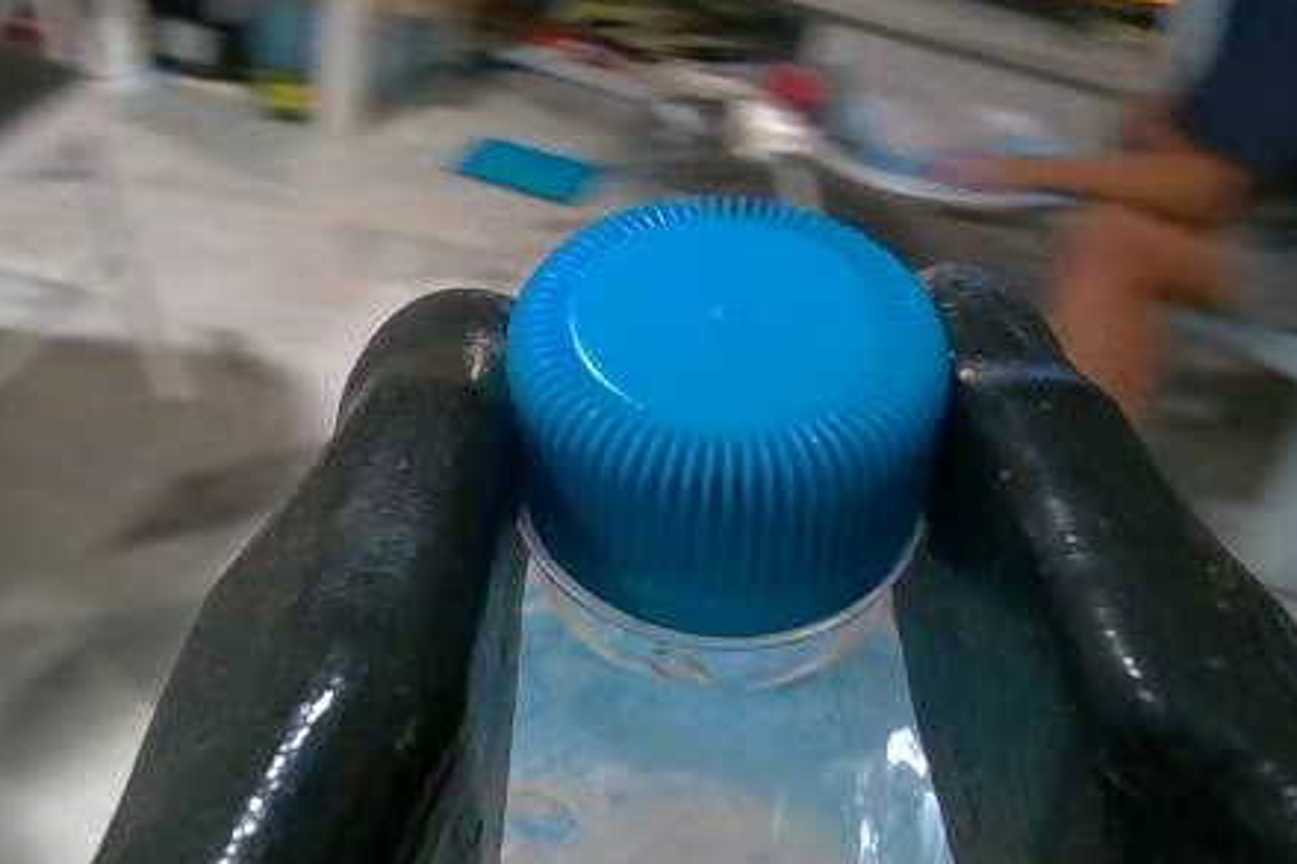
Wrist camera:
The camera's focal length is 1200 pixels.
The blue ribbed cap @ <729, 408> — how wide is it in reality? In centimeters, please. I'd estimate 2.7 centimeters.
